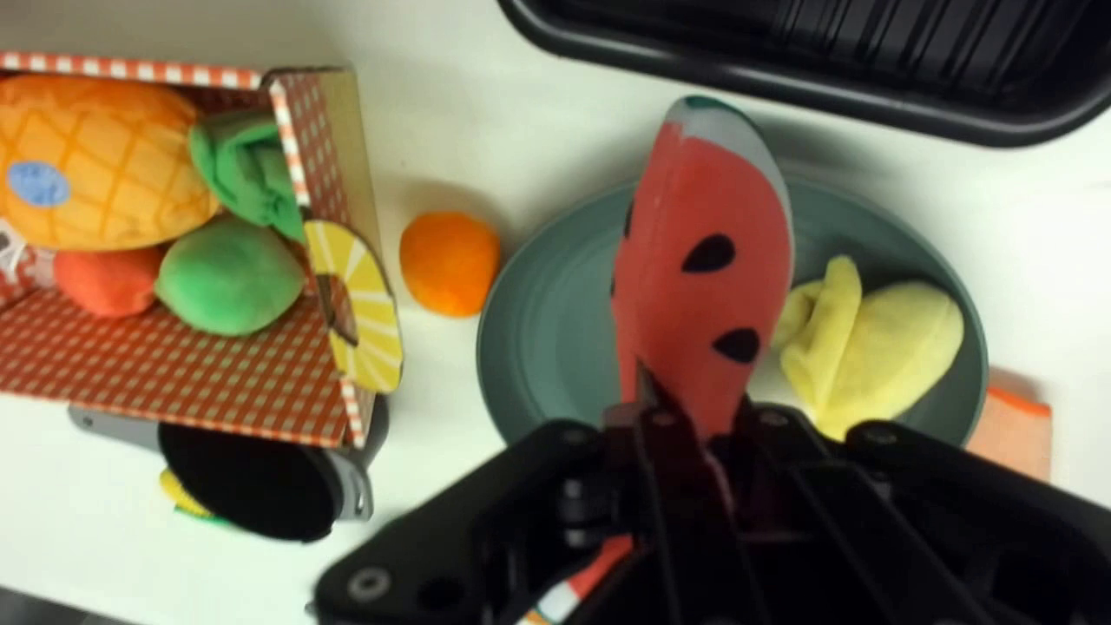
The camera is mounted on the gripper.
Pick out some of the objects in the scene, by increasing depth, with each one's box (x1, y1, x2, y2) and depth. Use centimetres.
1. black tray: [499, 0, 1111, 147], 25.3 cm
2. orange pineapple toy: [0, 75, 218, 251], 27.5 cm
3. small orange toy: [399, 212, 500, 318], 30.8 cm
4. green round plush fruit: [155, 216, 303, 336], 32.4 cm
5. orange cloth: [967, 387, 1052, 481], 33.3 cm
6. red checkered cardboard box: [0, 52, 400, 447], 34.0 cm
7. orange cloth: [54, 247, 164, 318], 34.7 cm
8. gray oval plate: [477, 181, 988, 445], 36.8 cm

